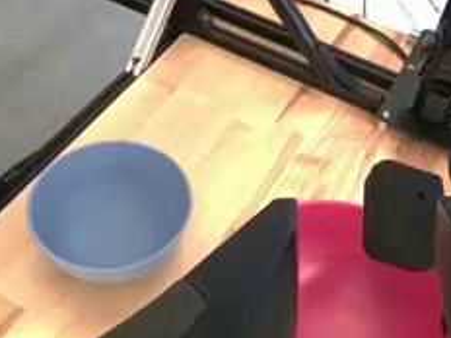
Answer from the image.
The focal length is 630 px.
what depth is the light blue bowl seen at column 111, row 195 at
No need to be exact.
The light blue bowl seen at column 111, row 195 sits about 0.66m away.
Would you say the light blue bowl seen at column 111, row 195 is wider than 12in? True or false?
false
